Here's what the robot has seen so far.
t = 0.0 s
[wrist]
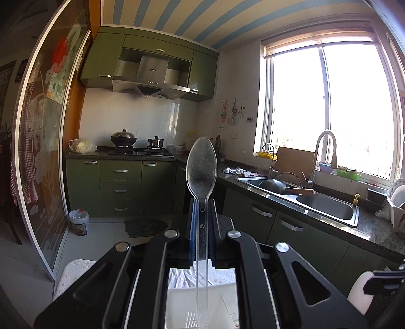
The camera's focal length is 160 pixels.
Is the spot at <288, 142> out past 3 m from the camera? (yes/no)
No

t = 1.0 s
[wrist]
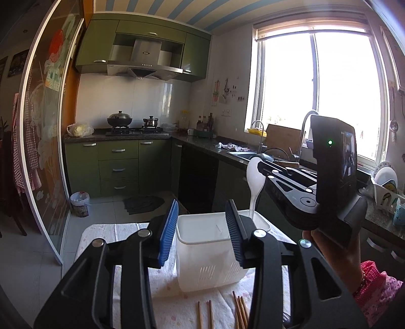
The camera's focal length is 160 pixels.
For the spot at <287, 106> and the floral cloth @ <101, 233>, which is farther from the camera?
spot at <287, 106>

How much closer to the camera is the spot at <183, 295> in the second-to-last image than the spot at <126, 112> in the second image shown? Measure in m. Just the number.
1.77

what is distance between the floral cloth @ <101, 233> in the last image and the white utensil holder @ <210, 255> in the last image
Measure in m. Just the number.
0.32

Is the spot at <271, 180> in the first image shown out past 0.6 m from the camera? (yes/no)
Yes

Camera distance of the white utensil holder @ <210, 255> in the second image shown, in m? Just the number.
0.19

